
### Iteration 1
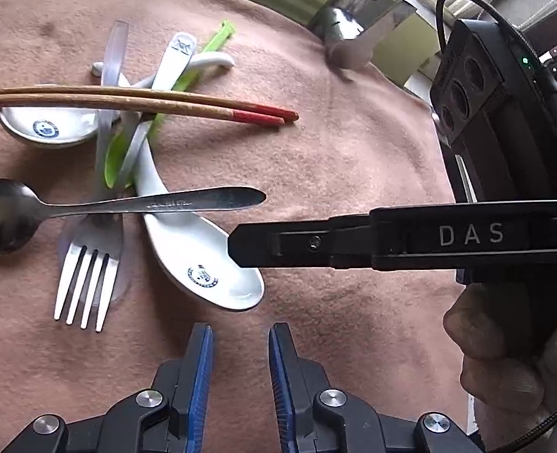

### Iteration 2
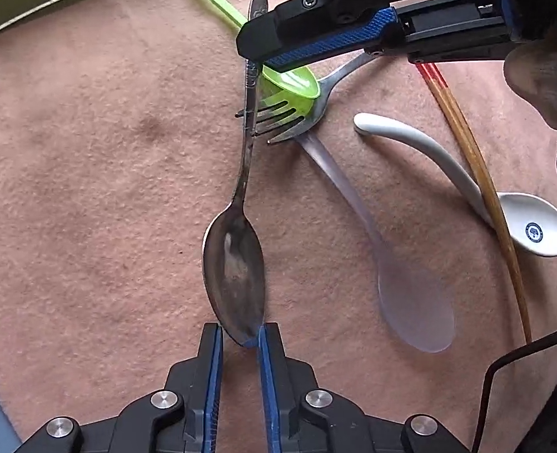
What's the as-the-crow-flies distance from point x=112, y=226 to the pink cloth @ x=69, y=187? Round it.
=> 3 centimeters.
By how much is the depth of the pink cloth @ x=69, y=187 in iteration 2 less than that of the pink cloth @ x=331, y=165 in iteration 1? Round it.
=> 12 centimeters.
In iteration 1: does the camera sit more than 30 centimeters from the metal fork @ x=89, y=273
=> No.
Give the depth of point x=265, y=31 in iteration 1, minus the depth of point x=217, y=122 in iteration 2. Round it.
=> 12 centimeters.
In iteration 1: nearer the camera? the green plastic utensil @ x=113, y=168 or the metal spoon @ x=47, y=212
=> The metal spoon.
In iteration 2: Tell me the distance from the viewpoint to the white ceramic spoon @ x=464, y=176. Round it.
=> 18 centimeters.
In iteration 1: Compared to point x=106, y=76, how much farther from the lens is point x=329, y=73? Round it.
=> 14 centimeters.
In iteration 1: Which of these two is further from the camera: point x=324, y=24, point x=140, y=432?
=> Point x=324, y=24.
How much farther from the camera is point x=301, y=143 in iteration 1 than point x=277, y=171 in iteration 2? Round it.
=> 9 centimeters.
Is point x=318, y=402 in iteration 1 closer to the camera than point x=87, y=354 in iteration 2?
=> Yes.
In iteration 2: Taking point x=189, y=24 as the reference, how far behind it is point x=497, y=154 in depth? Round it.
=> 4 centimeters.
